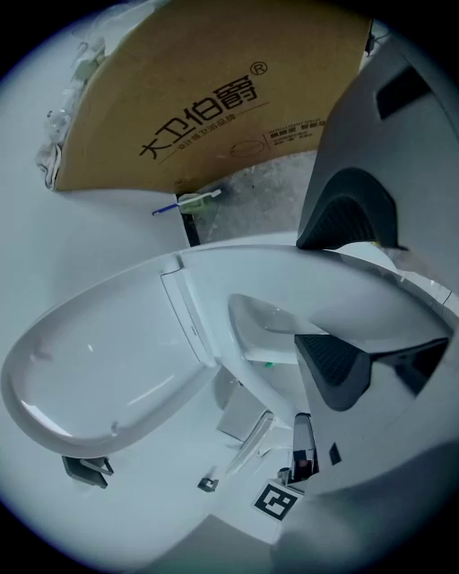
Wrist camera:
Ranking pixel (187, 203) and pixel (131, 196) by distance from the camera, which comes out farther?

Pixel (187, 203)

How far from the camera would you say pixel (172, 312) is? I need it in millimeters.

336 millimetres

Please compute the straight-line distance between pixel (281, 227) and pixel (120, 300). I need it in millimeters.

620 millimetres

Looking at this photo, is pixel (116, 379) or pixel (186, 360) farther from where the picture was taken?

Pixel (186, 360)

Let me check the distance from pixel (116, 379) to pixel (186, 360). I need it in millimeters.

197 millimetres

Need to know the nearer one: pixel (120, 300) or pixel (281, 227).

Pixel (120, 300)

